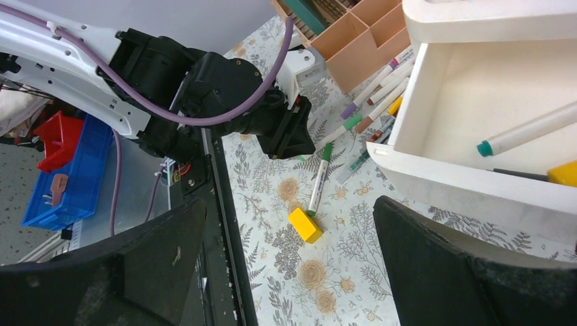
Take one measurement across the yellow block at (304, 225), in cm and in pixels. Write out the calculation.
True size ≈ 5.3 cm
Edges: (293, 212), (316, 239)
Size in pixels = sqrt((316 - 293)^2 + (239 - 212)^2) = 35 px
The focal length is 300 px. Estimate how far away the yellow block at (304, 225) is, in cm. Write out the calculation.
Depth = focal length * true size / size in pixels = 300 * 5.3 / 35 = 45.4 cm
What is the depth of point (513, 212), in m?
0.175
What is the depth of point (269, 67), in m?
0.666
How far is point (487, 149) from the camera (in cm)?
22.0
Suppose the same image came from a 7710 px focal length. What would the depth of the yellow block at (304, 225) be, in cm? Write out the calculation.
Depth = focal length * true size / size in pixels = 7710 * 5.3 / 35 = 1167.5 cm
